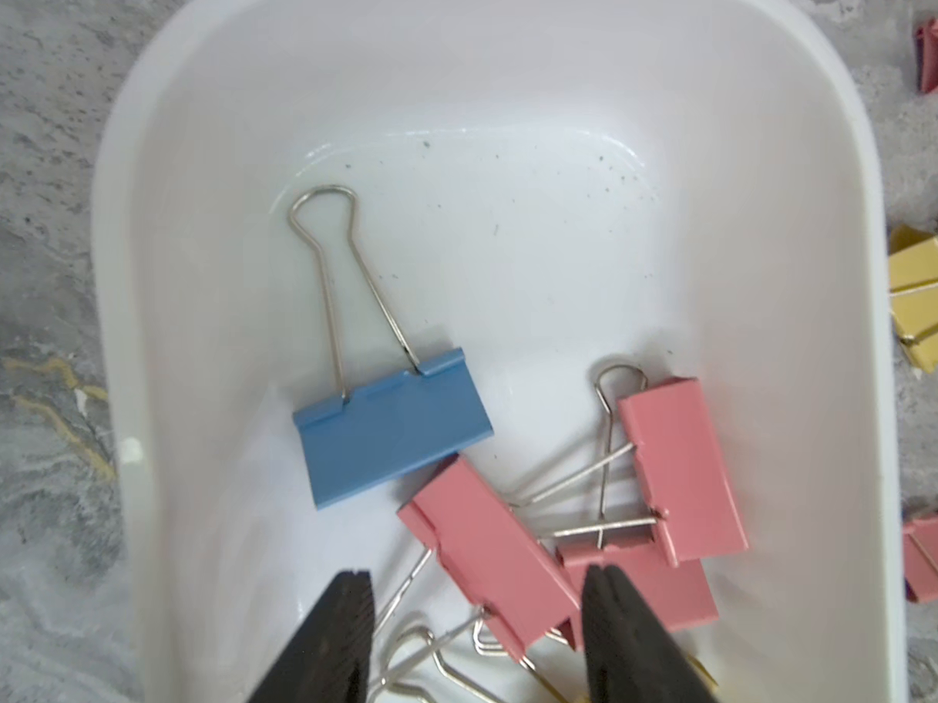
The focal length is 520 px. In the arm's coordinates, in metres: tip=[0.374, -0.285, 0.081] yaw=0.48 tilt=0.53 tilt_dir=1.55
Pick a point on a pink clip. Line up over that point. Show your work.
Pink clip: pixel (456, 517)
Spot straight below the gripper: (427, 484)
Error right in the picture ≈ 0.008 m
Error up in the picture ≈ -0.009 m
Picture right, in the arm's axes = (cos(yaw), sin(yaw)) = (cos(0.48), sin(0.48)) = (0.887, 0.462)
Picture up, in the arm's axes = (-sin(yaw), cos(yaw)) = (-0.462, 0.887)
Move = error right × picture right + error up × picture up = 0.008 × (0.887, 0.462) + (-0.009) × (-0.462, 0.887) = (0.011, -0.004) m
Target = tip + move = (0.374, -0.285) + (0.011, -0.004) = (0.385, -0.289) m
Length of the move = √(0.011² + (-0.004)²) = 0.012 m
Lined up before moving (within 0.02 m)? 0.012 < 0.02, so yes
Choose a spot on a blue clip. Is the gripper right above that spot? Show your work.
Blue clip: pixel (379, 430)
Spot straight below the gripper: (427, 484)
Error right in the picture ≈ -0.013 m
Error up in the picture ≈ 0.015 m
Picture right, in the arm's axes = (cos(yaw), sin(yaw)) = (cos(0.48), sin(0.48)) = (0.887, 0.462)
Picture up, in the arm's axes = (-sin(yaw), cos(yaw)) = (-0.462, 0.887)
Move = error right × picture right + error up × picture up = -0.013 × (0.887, 0.462) + 0.015 × (-0.462, 0.887) = (-0.018, 0.007) m
Target = tip + move = (0.374, -0.285) + (-0.018, 0.007) = (0.356, -0.278) m
Length of the move = √((-0.018)² + 0.007²) = 0.019 m
Lined up (within 0.02 m)? 0.019 < 0.02, so yes
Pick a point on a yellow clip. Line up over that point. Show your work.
Yellow clip: pixel (924, 311)
Spot straight below the gripper: (427, 484)
Error right in the picture ≈ 0.186 m
Error up in the picture ≈ 0.043 m
Picture right, in the arm's axes = (cos(yaw), sin(yaw)) = (cos(0.48), sin(0.48)) = (0.887, 0.462)
Picture up, in the arm's axes = (-sin(yaw), cos(yaw)) = (-0.462, 0.887)
Move = error right × picture right + error up × picture up = 0.186 × (0.887, 0.462) + 0.043 × (-0.462, 0.887) = (0.145, 0.124) m
Target = tip + move = (0.374, -0.285) + (0.145, 0.124) = (0.519, -0.161) m
Length of the move = √(0.145² + 0.124²) = 0.191 m
Lined up before moving (within 0.02 m)? 0.191 ≥ 0.02, so no
